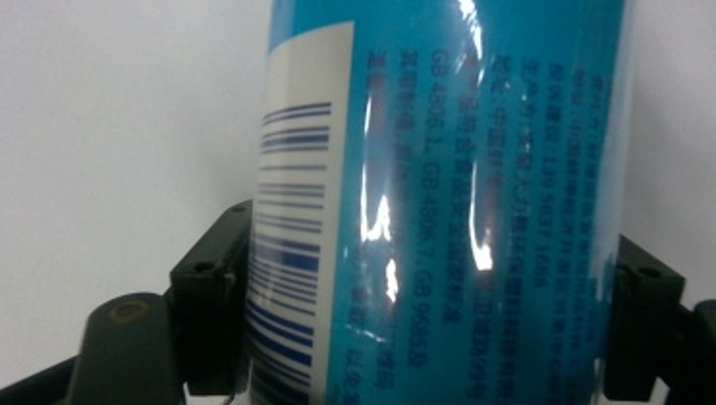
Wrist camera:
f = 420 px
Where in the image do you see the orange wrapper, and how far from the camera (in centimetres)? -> no orange wrapper in this image
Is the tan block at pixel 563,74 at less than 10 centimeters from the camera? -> not in this picture
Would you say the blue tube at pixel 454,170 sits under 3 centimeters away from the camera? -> nope
